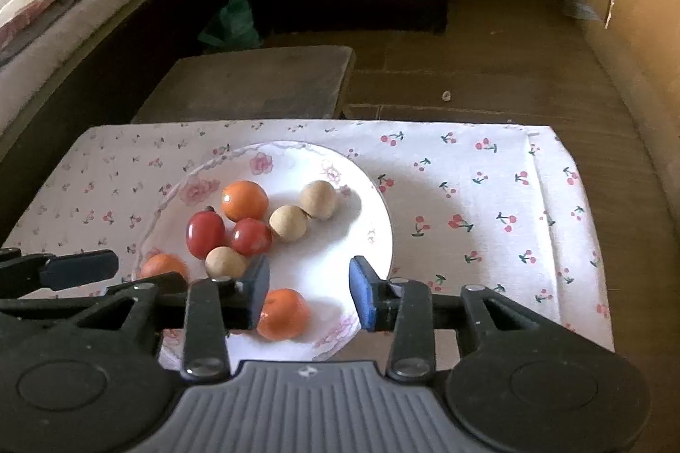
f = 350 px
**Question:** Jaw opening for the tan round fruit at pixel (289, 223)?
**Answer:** About 2.6 cm

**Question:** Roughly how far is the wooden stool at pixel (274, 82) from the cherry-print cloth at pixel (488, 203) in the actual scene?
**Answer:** About 28.2 cm

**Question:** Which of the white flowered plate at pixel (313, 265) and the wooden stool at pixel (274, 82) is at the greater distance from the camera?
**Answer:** The wooden stool

